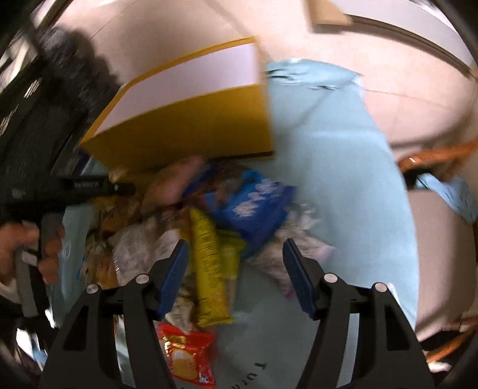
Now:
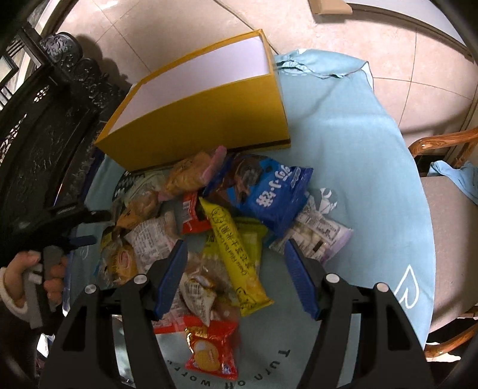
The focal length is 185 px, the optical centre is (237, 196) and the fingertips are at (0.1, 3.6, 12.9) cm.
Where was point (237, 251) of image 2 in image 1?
[212, 263]
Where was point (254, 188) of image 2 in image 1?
[233, 197]
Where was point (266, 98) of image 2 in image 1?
[252, 109]
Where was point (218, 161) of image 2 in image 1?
[200, 169]
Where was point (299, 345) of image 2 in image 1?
[275, 358]
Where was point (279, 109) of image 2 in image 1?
[265, 119]
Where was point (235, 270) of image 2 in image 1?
[205, 282]
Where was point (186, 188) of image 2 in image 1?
[167, 196]
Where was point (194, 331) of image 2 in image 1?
[172, 340]
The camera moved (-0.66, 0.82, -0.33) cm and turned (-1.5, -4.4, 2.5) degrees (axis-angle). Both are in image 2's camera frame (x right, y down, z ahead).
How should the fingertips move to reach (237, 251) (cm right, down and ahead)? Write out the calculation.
Same point in image 1: (212, 263)
Lens distortion: small
Corrected for the turn = (212, 263) rotated by (1.5, 4.4, -2.5) degrees = (229, 258)
Disparity in x = 229 - 237 = -8 px, too small to triangulate
Depth by eye ≈ 17.9 cm
Right of the camera ≈ 0.0 cm
Down from the camera ≈ 5.5 cm
From the fingertips = (right, down, depth) - fingertips = (0.0, 5.5, 17.9) - (0.1, 3.6, 12.9) = (-0.1, 1.9, 5.0) cm
Is that point where the fingertips would close? no
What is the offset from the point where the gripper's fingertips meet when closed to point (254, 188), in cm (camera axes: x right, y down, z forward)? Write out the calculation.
Same point in image 1: (233, 197)
Lens distortion: small
Corrected for the turn = (233, 197) rotated by (1.5, 4.4, -2.5) degrees = (247, 192)
Disparity in x = 247 - 254 = -7 px, too small to triangulate
Depth by eye ≈ 20.1 cm
Right of the camera = (x - centre x) * depth / focal length = (254 - 237) * 20.1 / 185 = 1.8 cm
Down from the camera = (y - centre y) * depth / focal length = (188 - 196) * 20.1 / 185 = -0.9 cm
From the fingertips = (right, down, depth) - fingertips = (1.8, -0.9, 20.1) - (0.1, 3.6, 12.9) = (1.7, -4.5, 7.2) cm
Is that point where the fingertips would close? no
